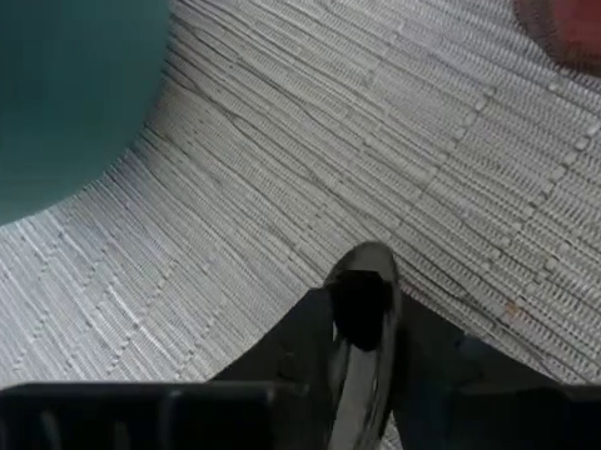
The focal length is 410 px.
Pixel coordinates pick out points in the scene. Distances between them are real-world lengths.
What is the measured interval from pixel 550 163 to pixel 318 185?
6.3cm

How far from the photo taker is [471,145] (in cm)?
10.7

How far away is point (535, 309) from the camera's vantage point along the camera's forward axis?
9.7 cm

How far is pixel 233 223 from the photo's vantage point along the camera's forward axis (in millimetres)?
137

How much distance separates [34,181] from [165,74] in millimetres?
67

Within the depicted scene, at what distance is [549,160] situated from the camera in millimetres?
98

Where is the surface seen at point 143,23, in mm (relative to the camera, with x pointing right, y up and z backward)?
(-46, 59, -121)

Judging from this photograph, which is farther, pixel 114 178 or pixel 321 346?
pixel 114 178

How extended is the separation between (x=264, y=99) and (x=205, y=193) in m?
0.038

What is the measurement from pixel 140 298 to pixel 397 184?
0.102 meters

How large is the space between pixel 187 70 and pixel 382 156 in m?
0.083

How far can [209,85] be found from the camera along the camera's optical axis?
147mm

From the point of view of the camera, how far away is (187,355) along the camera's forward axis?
0.464ft

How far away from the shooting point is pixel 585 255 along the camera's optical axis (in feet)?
0.306

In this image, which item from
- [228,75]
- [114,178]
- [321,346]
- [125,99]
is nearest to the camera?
[321,346]

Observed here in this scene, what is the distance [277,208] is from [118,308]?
77 mm

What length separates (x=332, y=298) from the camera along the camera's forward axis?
91 mm

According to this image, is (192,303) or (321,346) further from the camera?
(192,303)

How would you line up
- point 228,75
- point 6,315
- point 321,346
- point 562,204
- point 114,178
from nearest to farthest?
point 321,346
point 562,204
point 228,75
point 114,178
point 6,315

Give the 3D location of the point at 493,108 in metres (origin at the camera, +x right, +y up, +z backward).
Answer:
(0.051, 0.031, -0.105)

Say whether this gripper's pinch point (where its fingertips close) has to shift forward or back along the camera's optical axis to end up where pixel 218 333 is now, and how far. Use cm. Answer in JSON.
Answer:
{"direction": "forward", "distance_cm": 2.8}

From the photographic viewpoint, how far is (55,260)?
17.6 cm

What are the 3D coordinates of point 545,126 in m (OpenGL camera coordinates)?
(0.062, 0.025, -0.099)

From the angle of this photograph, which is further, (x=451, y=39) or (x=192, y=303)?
(x=192, y=303)

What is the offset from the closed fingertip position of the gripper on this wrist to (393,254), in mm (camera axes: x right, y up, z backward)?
(10, 11, -4)

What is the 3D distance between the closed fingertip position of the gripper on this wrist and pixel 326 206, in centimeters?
3.0

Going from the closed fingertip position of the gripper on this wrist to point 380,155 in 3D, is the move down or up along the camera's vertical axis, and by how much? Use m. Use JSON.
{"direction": "up", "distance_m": 0.039}
